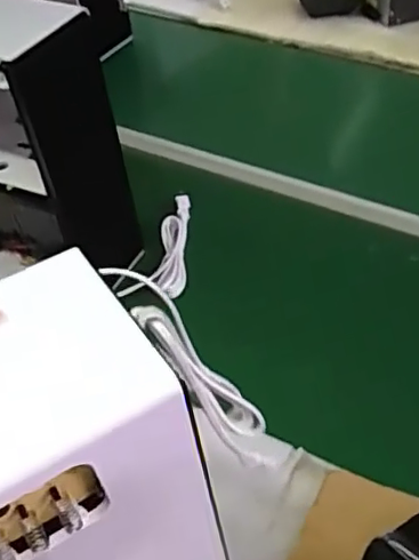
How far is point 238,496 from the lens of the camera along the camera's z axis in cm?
65.6

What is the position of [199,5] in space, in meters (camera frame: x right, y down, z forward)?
(-0.014, -0.602, 1.523)

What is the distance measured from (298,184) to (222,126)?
20.56 inches

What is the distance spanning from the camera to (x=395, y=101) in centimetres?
134.5

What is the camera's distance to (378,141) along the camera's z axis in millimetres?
1404

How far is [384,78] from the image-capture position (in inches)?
52.91

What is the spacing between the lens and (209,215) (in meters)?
1.023

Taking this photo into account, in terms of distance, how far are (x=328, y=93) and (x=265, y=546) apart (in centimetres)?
104.6

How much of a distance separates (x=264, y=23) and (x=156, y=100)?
28.9 cm

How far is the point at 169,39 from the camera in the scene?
4.898ft

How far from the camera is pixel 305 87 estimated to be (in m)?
1.427

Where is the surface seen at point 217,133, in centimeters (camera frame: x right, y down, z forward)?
(2.5, -33.0, 153.6)

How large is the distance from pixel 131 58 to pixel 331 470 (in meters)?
1.112

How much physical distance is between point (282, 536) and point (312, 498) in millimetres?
48

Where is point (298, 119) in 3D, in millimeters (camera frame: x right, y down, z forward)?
(202, -351, 1471)

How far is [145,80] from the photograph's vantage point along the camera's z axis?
1522 millimetres

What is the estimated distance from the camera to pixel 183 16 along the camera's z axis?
1.506m
